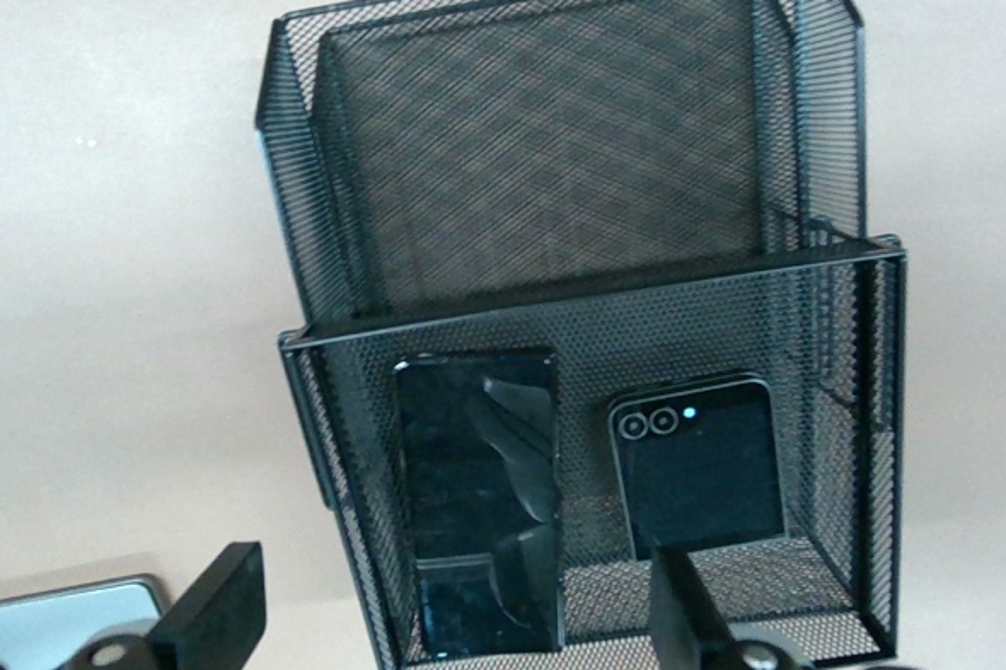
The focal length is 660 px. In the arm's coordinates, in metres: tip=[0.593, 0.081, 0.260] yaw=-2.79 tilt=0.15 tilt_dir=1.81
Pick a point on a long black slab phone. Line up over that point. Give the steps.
Long black slab phone: at (479, 500)
Going straight down, the gripper lands at: (484, 383)
Offset right in the image ≈ -0.004 m
Offset up in the image ≈ -0.056 m
Image right, in the arm's axes = (cos(yaw), sin(yaw)) = (cos(-2.79), sin(-2.79)) = (-0.939, -0.344)
Image up, in the arm's axes = (-sin(yaw), cos(yaw)) = (0.344, -0.939)
Move = offset right · image right + offset up · image up = -0.004 · (-0.939, -0.344) + (-0.056) · (0.344, -0.939) = (-0.016, 0.054) m
New position = tip + move = (0.593, 0.081) + (-0.016, 0.054) = (0.577, 0.135) m
Distance to move = √((-0.016)² + 0.054²) = 0.056 m
Already lined up (within 0.02 m)? 0.056 ≥ 0.02, so no
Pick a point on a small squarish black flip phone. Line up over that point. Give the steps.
Small squarish black flip phone: at (705, 461)
Going straight down, the gripper lands at: (484, 383)
Offset right in the image ≈ 0.097 m
Offset up in the image ≈ -0.037 m
Image right, in the arm's axes = (cos(yaw), sin(yaw)) = (cos(-2.79), sin(-2.79)) = (-0.939, -0.344)
Image up, in the arm's axes = (-sin(yaw), cos(yaw)) = (0.344, -0.939)
Move = offset right · image right + offset up · image up = 0.097 · (-0.939, -0.344) + (-0.037) · (0.344, -0.939) = (-0.104, 0.001) m
New position = tip + move = (0.593, 0.081) + (-0.104, 0.001) = (0.489, 0.082) m
Distance to move = √((-0.104)² + 0.001²) = 0.104 m
Already lined up (within 0.02 m)? 0.104 ≥ 0.02, so no
